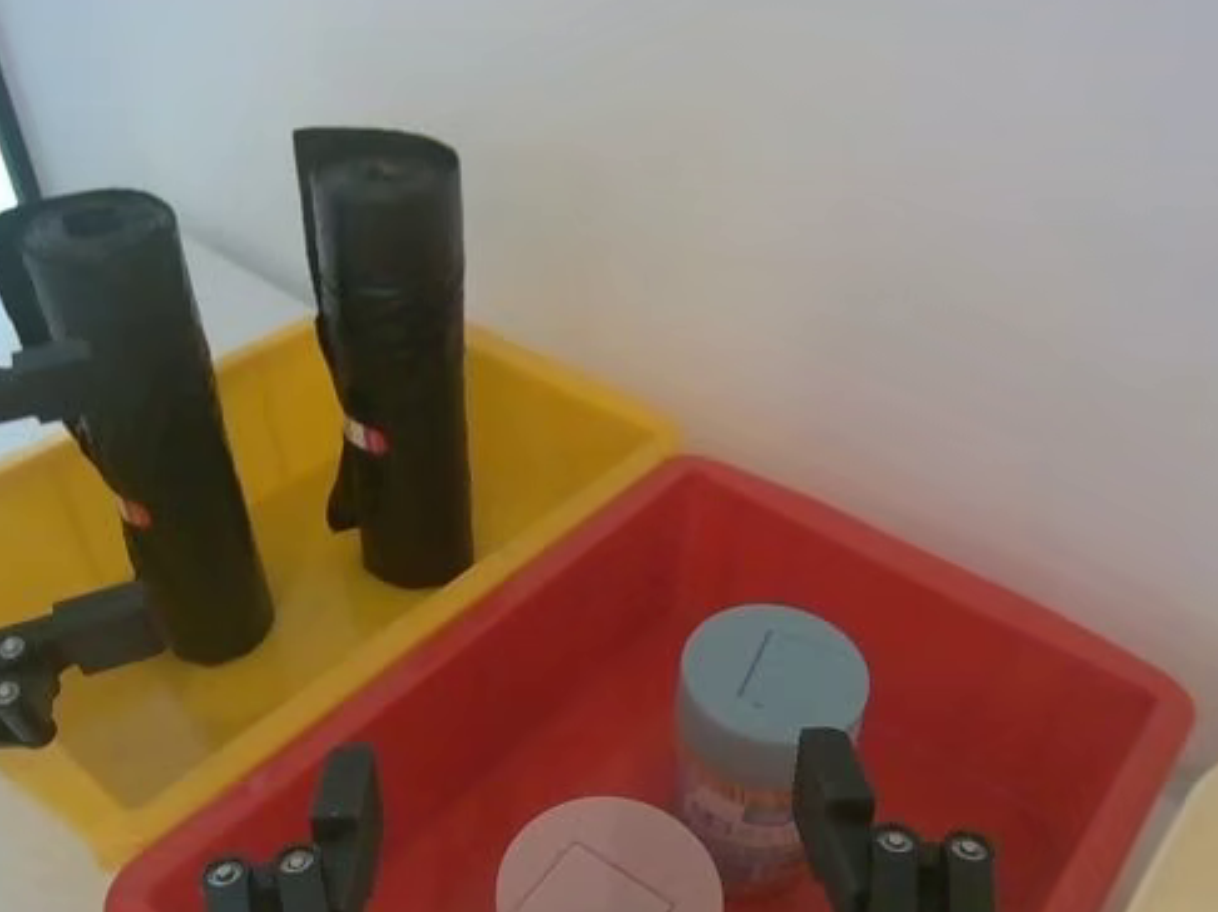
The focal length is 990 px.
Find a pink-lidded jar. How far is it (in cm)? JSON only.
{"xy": [607, 893], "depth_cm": 20.9}
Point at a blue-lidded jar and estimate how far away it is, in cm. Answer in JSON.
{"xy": [770, 705], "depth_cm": 24.8}
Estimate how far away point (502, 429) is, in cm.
40.9
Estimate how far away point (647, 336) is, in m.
0.41
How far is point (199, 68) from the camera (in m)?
0.55
